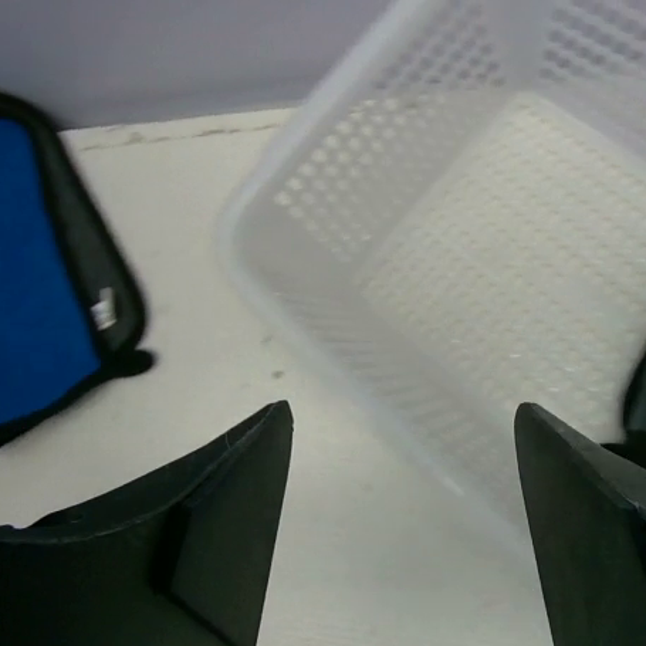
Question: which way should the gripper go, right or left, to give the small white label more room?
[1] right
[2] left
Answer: [1] right

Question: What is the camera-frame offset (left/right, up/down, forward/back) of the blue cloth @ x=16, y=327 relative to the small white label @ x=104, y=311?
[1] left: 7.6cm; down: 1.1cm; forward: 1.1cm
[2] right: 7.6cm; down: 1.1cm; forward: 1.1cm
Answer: [1] left: 7.6cm; down: 1.1cm; forward: 1.1cm

